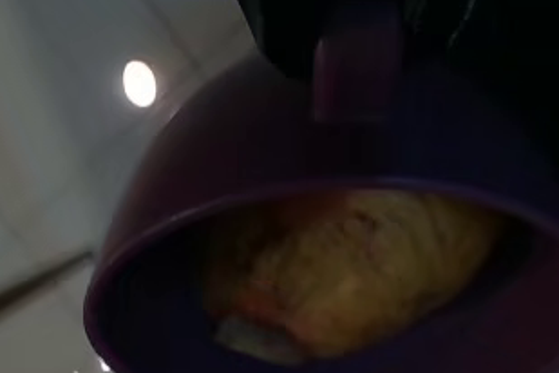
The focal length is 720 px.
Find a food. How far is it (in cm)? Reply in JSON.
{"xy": [341, 267], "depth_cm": 14.6}
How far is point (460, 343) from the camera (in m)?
0.191
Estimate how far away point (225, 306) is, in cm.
16.3
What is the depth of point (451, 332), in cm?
19.2
